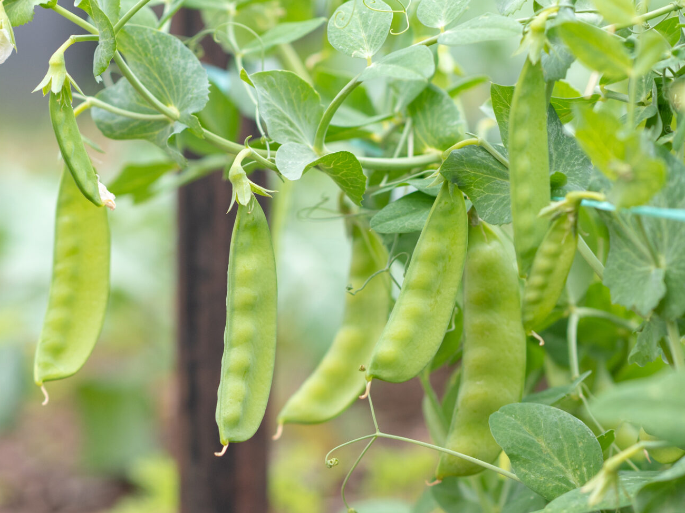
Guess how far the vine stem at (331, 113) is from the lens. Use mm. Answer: 374 mm.
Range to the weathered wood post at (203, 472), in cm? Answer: 59.6 cm.
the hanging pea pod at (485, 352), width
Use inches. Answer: 0.9 in.
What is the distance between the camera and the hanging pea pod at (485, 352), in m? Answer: 0.394 m.
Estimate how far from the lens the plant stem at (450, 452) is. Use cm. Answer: 38.9 cm.
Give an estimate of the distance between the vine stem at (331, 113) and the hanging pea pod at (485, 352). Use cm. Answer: 9.6 cm.
